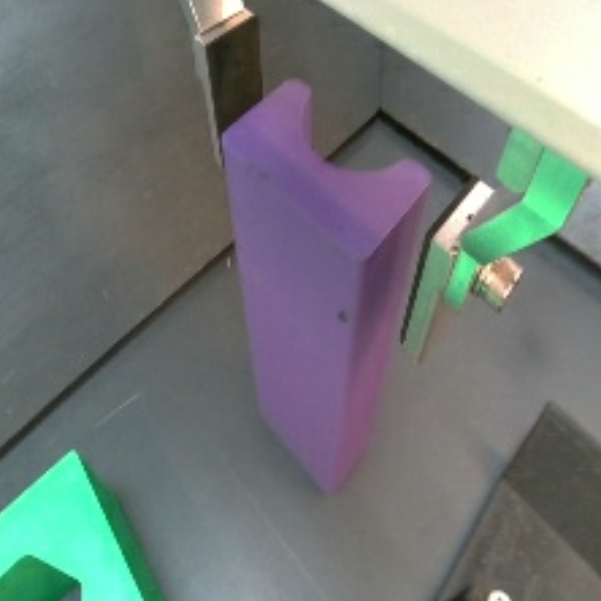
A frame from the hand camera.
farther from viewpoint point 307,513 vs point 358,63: point 358,63
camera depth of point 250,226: 14.7 centimetres
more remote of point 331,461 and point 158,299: point 158,299
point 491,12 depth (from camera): 6.5 centimetres
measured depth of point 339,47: 34.8 centimetres
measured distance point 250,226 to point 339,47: 24.8 centimetres
